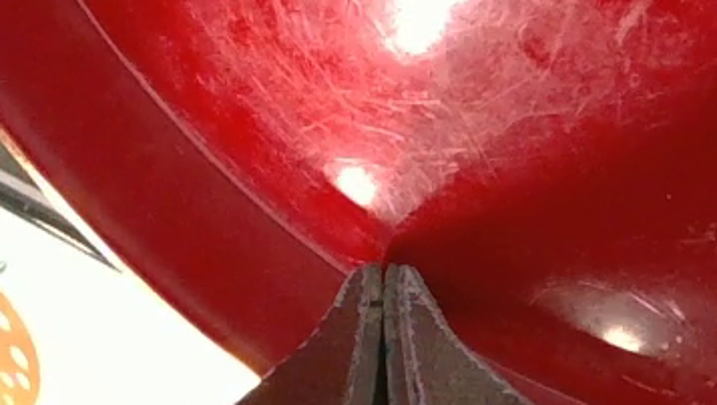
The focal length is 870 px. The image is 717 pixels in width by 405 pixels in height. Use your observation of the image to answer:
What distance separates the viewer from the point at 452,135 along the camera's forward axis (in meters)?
0.13

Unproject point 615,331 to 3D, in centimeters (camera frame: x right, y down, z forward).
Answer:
(3.9, 2.0, 13.1)

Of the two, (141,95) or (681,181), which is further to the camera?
(141,95)

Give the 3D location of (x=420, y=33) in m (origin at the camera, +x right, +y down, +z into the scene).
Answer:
(0.009, -0.024, 0.124)

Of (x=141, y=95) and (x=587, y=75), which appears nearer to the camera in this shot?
(x=587, y=75)

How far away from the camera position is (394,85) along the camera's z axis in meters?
0.13

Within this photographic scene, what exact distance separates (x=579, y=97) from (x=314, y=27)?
0.04 meters

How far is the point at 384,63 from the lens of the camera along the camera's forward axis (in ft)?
0.42

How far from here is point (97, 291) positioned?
0.20 meters

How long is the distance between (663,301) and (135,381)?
13.4cm

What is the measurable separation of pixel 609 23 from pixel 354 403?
0.06 metres

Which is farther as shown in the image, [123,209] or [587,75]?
[123,209]

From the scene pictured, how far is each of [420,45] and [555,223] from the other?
3.3 cm

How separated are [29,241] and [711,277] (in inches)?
5.97

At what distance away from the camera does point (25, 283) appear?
0.704ft

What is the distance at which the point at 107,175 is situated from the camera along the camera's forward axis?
144 millimetres

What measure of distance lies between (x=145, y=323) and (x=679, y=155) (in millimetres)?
128

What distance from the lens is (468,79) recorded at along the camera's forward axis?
0.12 m

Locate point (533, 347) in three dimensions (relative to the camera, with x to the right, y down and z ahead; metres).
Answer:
(0.028, 0.023, 0.137)

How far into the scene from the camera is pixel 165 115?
15.0 cm

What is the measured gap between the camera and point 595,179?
121mm
